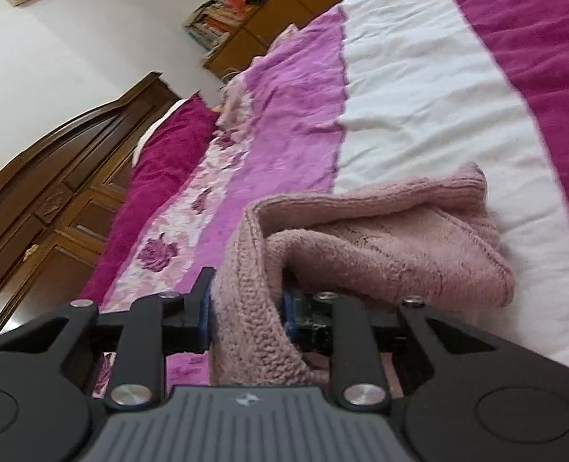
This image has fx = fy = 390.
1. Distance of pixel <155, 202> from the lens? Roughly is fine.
It's 115 centimeters away.
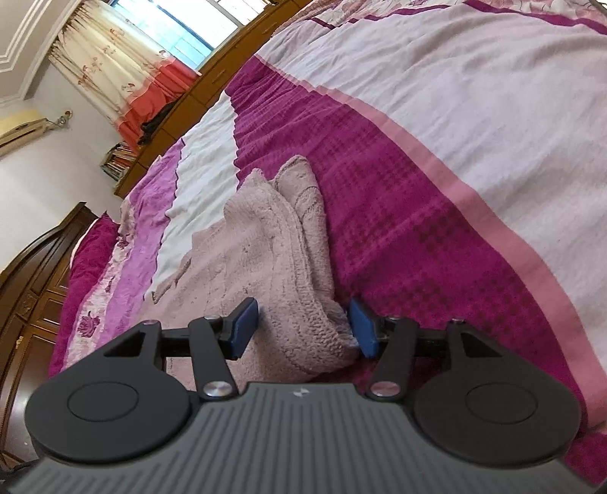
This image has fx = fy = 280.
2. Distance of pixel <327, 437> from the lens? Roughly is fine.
It's 4 centimeters away.
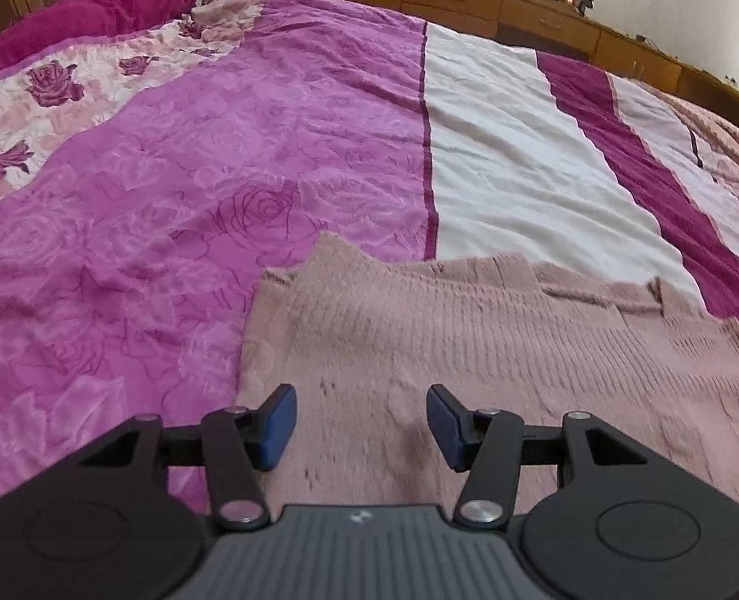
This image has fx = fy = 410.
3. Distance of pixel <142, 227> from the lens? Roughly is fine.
It's 27 centimeters away.
